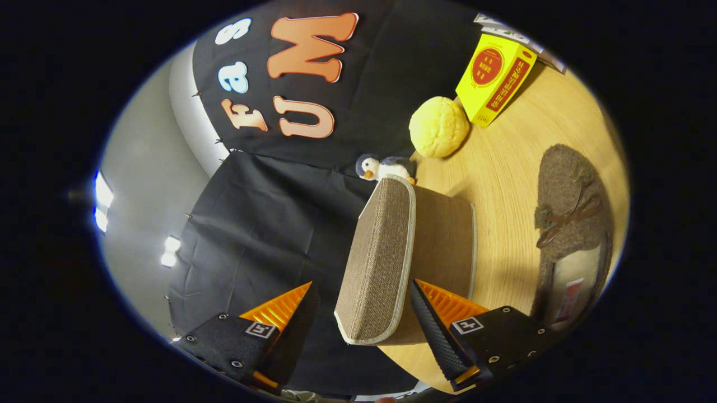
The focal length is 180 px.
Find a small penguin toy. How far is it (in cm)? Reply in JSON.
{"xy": [372, 169], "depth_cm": 59.8}
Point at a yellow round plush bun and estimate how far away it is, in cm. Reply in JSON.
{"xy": [439, 126], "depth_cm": 32.4}
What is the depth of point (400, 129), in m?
0.691
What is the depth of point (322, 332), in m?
0.701
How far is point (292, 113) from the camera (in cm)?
70.2
